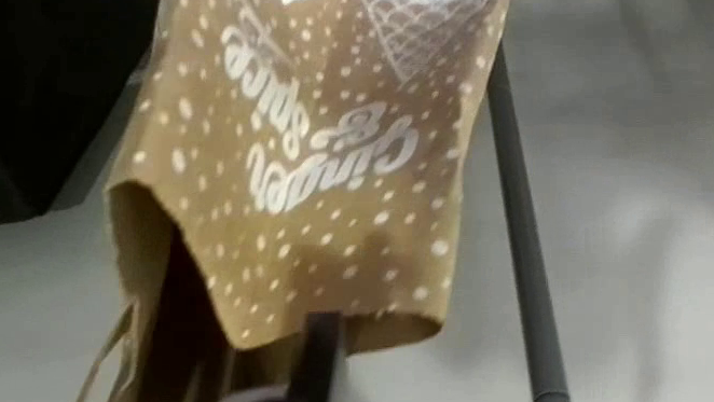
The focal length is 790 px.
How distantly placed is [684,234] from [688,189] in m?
0.083

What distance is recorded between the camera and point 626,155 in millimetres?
1018

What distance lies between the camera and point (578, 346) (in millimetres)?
786

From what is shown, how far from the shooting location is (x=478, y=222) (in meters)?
0.999

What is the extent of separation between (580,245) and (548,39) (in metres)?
0.546

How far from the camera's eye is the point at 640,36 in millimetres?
1257

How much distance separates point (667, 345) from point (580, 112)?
0.464 m

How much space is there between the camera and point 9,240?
1.272m

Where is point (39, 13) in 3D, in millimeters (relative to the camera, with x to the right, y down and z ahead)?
(-454, -267, 1207)

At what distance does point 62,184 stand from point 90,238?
0.307ft

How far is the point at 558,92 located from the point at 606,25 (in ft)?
0.689

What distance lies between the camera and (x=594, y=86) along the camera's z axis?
1178 millimetres

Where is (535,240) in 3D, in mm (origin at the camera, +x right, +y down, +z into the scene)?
(163, 36, 710)

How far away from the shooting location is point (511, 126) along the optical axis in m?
0.887

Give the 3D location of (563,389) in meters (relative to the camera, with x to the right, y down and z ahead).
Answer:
(0.151, 0.138, 0.560)

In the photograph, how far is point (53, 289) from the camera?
1134mm

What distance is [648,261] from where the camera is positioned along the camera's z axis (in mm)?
852
